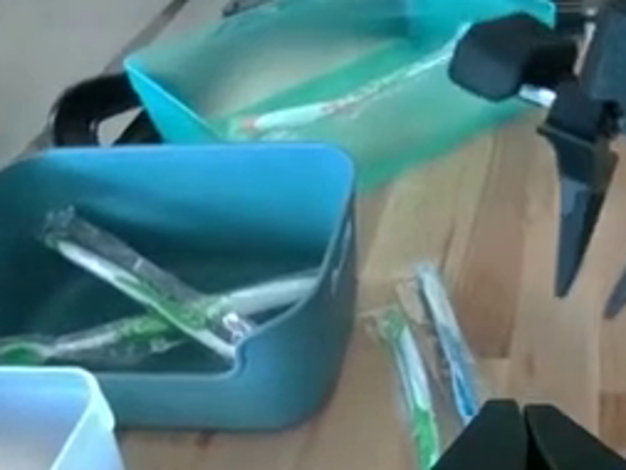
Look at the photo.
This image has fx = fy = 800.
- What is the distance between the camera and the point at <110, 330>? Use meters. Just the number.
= 0.428
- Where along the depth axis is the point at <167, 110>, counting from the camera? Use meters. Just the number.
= 0.555
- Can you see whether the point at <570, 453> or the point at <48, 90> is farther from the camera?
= point at <48, 90>
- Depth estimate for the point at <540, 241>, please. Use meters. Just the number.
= 0.456
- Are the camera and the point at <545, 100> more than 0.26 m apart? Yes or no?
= yes
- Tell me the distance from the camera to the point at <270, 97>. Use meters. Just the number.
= 0.653
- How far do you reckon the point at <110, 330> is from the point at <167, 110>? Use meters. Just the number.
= 0.182
